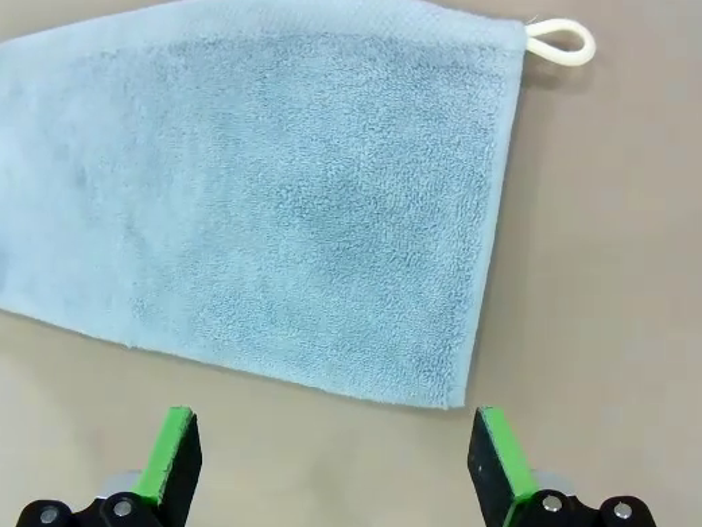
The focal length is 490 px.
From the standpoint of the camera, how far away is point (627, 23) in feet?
0.560

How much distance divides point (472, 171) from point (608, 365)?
10.8 cm

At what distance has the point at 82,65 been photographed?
232 mm

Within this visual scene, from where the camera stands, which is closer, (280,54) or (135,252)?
(280,54)

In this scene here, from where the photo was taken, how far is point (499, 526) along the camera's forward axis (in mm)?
102

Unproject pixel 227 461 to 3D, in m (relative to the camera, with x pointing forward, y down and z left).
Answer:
(0.256, 0.113, 0.070)

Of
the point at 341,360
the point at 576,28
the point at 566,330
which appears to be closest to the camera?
the point at 576,28

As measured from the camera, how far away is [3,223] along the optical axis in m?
0.267

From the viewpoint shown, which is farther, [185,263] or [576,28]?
[185,263]

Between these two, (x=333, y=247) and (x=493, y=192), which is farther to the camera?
(x=333, y=247)

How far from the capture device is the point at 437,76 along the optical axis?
0.195 metres

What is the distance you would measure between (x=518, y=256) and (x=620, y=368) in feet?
0.240

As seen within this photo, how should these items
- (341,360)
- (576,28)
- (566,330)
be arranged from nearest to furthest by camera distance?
1. (576,28)
2. (566,330)
3. (341,360)

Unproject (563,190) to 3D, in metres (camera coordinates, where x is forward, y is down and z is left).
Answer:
(0.192, -0.031, -0.090)

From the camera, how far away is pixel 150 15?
0.714 feet

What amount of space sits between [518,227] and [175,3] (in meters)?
0.198

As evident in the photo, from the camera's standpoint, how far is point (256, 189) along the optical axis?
222 millimetres

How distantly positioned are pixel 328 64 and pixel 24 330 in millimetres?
263

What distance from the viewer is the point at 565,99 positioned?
0.185 m

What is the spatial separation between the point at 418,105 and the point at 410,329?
0.098 metres

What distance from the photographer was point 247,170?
0.221m

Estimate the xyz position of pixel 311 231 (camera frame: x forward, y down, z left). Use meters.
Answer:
(0.219, -0.015, 0.017)

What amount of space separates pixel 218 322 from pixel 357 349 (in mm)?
72
